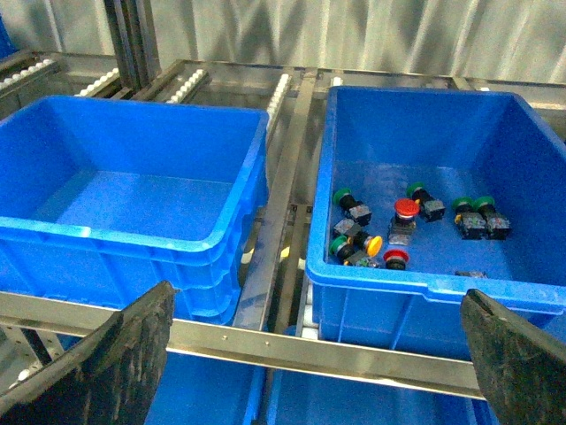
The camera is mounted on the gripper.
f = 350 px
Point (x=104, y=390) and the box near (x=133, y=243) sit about 0.34 m from each other.
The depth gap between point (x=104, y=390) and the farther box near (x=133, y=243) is 0.31 m.
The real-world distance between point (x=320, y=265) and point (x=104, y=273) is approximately 0.27 m.
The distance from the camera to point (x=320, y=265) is 0.38 m.
